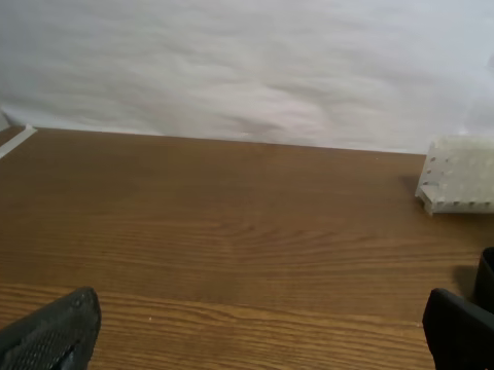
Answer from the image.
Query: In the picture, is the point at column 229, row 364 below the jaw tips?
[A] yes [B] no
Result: [A]
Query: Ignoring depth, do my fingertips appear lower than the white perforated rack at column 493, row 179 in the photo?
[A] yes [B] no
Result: [A]
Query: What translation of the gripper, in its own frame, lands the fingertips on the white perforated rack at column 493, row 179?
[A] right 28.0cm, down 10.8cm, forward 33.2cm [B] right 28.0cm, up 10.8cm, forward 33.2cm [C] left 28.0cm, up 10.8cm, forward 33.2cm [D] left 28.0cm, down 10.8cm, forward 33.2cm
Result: [A]
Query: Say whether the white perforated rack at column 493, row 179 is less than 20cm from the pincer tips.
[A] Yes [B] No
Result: [B]
